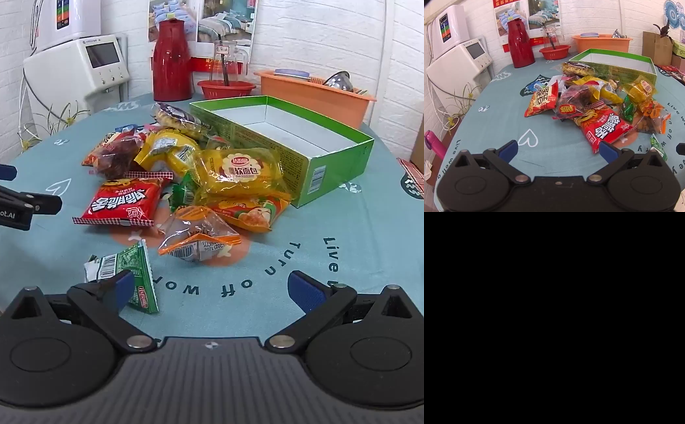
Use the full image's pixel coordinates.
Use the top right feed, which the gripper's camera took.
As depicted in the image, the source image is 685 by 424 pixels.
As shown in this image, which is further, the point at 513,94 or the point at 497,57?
the point at 497,57

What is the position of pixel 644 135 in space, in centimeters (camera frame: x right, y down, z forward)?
(17.5, 5.4, 19.0)

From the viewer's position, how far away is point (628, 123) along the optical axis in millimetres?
218

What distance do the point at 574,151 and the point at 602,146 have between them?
0.09 m

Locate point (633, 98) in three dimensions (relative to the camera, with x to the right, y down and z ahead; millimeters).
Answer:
(160, -16, 217)

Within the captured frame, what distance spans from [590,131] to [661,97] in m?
0.27

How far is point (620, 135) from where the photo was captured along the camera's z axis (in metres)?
0.18

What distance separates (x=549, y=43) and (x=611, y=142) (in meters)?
0.67

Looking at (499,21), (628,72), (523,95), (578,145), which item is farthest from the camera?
(499,21)

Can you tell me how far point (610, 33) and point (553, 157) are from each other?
874mm

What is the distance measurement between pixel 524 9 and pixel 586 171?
0.84 meters

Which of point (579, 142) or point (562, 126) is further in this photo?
point (562, 126)

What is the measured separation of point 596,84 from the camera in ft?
0.72

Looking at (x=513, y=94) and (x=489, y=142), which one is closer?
(x=489, y=142)

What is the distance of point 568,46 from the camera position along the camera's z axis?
0.68 m

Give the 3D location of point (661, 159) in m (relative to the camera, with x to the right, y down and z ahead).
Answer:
(0.077, 0.038, 0.059)

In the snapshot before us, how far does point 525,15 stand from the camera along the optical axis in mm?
597

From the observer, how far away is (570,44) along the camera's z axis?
2.456 feet

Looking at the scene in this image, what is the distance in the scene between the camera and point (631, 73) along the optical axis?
0.28 metres

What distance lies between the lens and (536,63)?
685 millimetres

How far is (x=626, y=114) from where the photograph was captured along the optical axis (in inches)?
8.66

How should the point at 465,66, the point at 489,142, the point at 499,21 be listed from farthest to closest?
1. the point at 499,21
2. the point at 465,66
3. the point at 489,142

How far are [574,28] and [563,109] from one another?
0.70m
